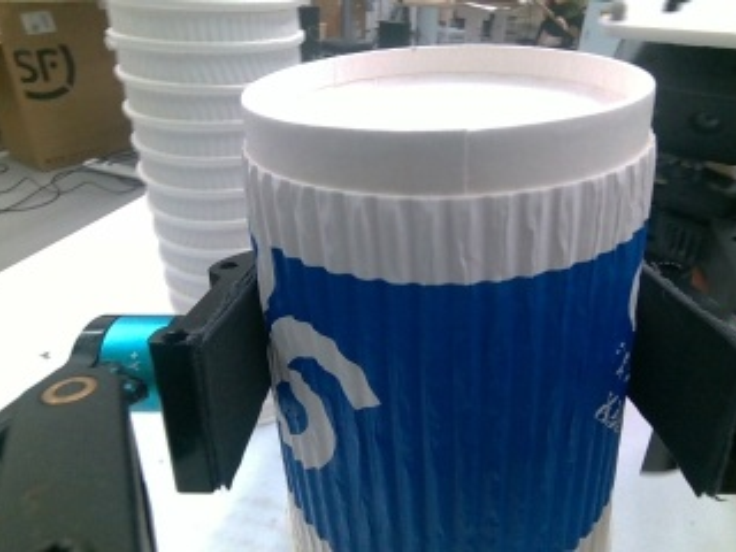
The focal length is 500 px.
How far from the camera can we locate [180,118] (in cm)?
20.5

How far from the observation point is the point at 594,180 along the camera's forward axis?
0.060m

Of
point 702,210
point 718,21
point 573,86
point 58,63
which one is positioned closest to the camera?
point 573,86

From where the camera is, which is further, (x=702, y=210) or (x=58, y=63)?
(x=58, y=63)

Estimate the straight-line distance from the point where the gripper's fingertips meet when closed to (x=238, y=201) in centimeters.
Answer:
14.0

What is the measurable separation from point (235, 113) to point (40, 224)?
6.404 ft

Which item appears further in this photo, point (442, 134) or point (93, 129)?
point (93, 129)

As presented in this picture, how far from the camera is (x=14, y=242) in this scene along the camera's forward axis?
1.707 m

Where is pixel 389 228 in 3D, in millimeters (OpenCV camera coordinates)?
(3, -6, 60)

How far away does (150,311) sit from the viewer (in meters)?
0.395

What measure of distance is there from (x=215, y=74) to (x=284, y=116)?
0.150 meters

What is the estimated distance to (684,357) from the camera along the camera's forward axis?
76mm

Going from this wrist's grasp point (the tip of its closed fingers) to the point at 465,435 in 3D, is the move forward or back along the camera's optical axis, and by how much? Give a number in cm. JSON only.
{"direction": "back", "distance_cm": 4.3}

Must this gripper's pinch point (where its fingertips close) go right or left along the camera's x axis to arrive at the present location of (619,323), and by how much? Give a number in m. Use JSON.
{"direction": "right", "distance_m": 0.021}

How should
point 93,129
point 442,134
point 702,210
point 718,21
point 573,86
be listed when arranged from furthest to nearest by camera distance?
point 93,129 → point 702,210 → point 718,21 → point 573,86 → point 442,134

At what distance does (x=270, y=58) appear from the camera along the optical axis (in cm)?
20.3

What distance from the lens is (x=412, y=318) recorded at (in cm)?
6.4

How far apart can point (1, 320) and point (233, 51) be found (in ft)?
1.009

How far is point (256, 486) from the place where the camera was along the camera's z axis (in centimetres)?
26.5

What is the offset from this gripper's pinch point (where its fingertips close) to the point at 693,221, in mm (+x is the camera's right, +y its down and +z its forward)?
(88, -25, 41)

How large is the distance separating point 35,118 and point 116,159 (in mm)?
329

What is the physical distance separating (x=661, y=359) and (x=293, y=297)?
0.062 meters

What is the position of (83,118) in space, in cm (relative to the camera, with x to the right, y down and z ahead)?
(-127.1, -70.8, 230.8)

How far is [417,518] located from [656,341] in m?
0.050

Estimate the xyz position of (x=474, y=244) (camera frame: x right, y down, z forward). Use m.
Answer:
(0.013, -0.004, 0.060)

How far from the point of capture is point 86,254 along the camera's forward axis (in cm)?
46.1

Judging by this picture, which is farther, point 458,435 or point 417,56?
point 417,56
